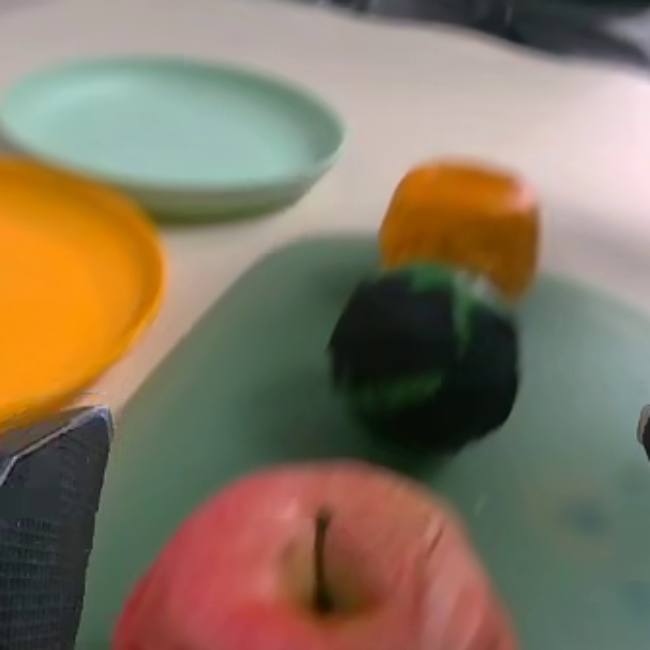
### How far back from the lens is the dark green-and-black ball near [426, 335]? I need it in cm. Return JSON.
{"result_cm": 22.6}

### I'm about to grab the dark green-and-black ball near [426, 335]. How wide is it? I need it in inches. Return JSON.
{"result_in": 2.3}

